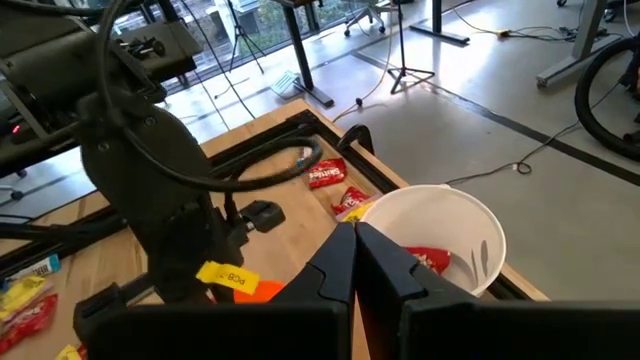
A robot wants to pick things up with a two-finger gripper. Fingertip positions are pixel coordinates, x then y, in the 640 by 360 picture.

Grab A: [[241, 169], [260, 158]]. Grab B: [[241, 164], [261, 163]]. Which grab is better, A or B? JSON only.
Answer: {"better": "B", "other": "finger_hits_object"}

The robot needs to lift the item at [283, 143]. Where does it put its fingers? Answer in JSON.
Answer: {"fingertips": [[271, 159], [275, 139]]}

